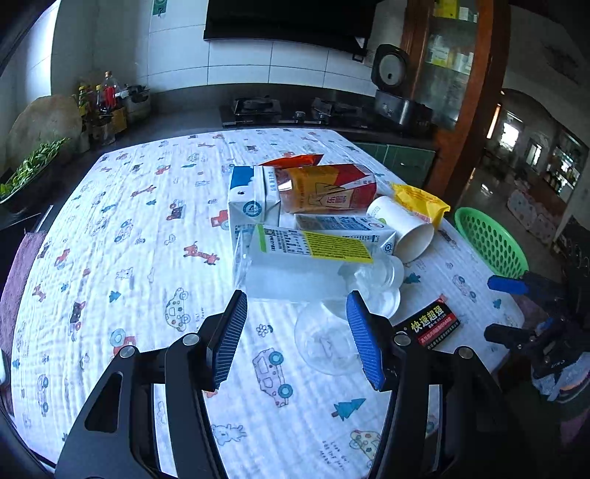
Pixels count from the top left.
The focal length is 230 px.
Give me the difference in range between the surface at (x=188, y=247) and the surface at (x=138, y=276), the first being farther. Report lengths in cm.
4.5 cm
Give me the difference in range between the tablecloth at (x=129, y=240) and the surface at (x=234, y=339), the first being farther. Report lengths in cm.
16.4 cm
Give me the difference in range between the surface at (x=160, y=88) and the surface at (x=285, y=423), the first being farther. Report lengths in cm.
67.0 cm
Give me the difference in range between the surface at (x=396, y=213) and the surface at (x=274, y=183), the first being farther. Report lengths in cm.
8.6 cm
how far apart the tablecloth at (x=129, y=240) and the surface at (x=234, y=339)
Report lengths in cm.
26.7 cm
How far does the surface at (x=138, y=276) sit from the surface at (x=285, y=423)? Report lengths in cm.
22.0 cm
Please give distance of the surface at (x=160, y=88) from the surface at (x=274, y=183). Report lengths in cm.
115.5 cm
